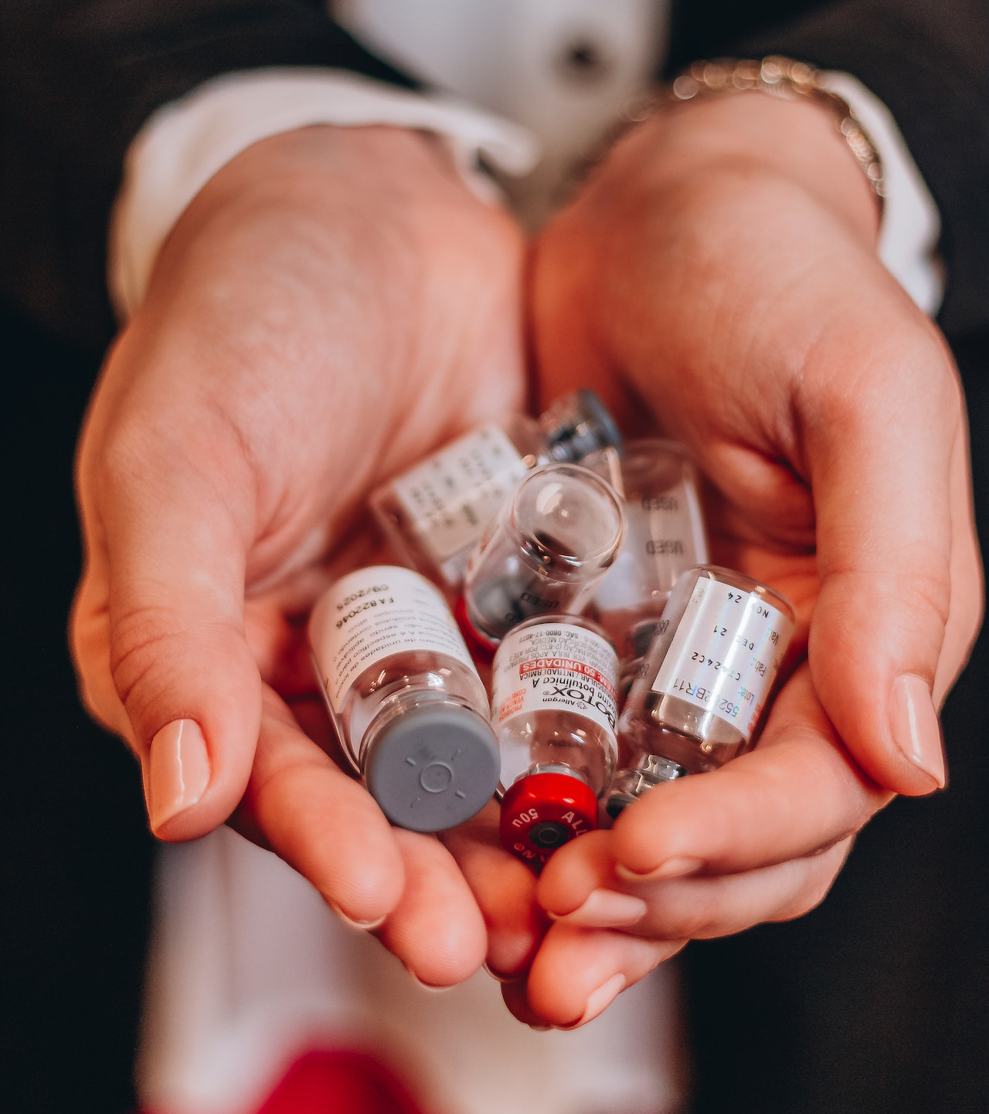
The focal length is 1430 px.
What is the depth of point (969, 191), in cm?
38.2
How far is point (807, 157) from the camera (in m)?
0.36
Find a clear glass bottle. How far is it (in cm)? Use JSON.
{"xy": [405, 696], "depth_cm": 25.3}
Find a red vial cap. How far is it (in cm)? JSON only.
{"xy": [545, 814], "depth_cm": 25.0}
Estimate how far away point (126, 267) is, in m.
0.37
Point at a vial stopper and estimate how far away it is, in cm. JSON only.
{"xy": [433, 766], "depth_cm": 24.6}
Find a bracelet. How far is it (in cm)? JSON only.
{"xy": [776, 86], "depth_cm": 38.8}
